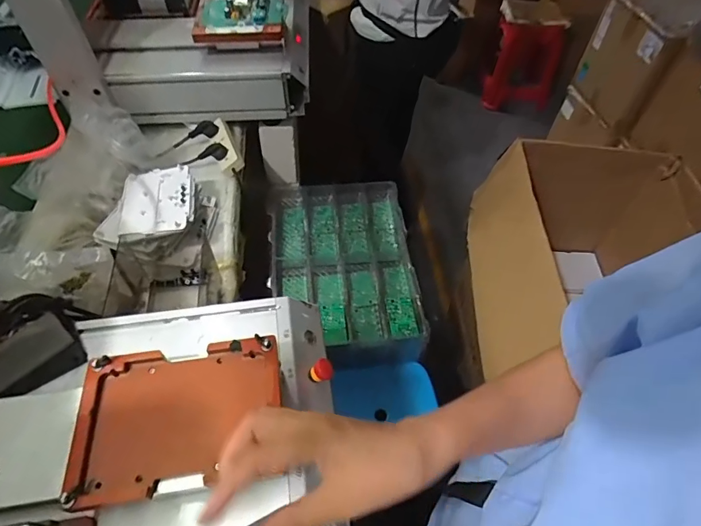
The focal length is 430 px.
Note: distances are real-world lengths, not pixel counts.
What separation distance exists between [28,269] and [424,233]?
1.470 meters

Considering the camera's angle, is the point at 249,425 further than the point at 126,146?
No

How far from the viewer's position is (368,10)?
108.1 centimetres

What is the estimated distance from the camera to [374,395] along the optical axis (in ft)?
3.291

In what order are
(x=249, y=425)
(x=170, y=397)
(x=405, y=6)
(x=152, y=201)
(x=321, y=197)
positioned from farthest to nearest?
(x=321, y=197) → (x=405, y=6) → (x=152, y=201) → (x=170, y=397) → (x=249, y=425)

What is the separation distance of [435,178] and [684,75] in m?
0.890

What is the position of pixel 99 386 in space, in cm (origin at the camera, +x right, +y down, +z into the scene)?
(-28.9, 14.2, 49.9)

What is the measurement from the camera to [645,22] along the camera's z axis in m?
1.443

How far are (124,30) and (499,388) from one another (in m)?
1.134

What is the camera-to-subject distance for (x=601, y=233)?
1.197 meters

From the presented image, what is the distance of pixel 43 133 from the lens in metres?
1.151

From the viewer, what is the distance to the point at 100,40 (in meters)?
1.050

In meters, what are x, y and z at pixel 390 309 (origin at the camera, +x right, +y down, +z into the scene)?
(0.091, 0.106, 0.996)

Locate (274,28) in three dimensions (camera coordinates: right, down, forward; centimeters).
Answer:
(-16.6, -51.0, 94.4)

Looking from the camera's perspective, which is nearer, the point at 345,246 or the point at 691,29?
the point at 345,246

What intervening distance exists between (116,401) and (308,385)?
22.8 centimetres

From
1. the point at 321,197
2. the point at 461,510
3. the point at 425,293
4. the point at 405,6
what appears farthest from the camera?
the point at 425,293

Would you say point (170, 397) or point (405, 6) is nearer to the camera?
point (170, 397)

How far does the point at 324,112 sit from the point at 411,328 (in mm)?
852

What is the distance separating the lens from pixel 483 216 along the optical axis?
1015 mm

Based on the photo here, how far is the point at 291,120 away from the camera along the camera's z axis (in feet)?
3.524

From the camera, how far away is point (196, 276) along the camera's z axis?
0.800 metres

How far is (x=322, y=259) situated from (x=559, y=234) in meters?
0.672
